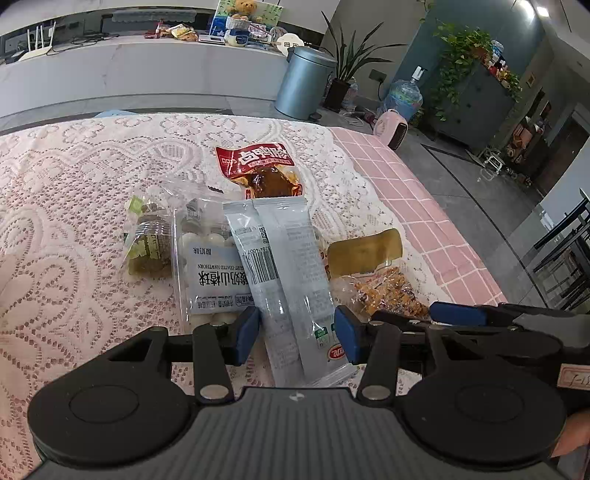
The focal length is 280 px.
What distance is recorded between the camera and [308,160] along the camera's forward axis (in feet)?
1.151

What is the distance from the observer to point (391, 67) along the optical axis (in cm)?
185.8

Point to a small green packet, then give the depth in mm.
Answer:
(148,247), 166 mm

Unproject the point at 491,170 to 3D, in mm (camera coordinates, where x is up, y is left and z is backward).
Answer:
(965, -2490, -2756)

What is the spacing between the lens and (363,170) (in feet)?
1.277

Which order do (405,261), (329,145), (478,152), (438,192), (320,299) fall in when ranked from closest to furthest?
(320,299) < (405,261) < (329,145) < (438,192) < (478,152)

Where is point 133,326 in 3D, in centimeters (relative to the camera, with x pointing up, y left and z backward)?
(-5.2, 10.7, -15.4)

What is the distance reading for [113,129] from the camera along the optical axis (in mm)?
269

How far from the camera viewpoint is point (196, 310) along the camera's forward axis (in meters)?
0.146

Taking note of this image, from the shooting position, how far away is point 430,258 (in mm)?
307

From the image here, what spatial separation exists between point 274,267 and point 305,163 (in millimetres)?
214

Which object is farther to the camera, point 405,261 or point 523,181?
point 523,181

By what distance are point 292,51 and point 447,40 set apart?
58.67 inches

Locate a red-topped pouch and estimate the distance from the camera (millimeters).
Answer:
(258, 163), 207 millimeters

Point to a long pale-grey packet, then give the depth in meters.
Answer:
[284, 273], 0.167 meters

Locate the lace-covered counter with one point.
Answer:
[74,177]

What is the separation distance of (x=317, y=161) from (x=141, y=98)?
1.320 m

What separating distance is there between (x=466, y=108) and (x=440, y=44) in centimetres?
71.2

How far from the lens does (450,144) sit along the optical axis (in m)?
2.537

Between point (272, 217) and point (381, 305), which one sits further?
point (381, 305)

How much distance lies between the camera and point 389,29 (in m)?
1.534
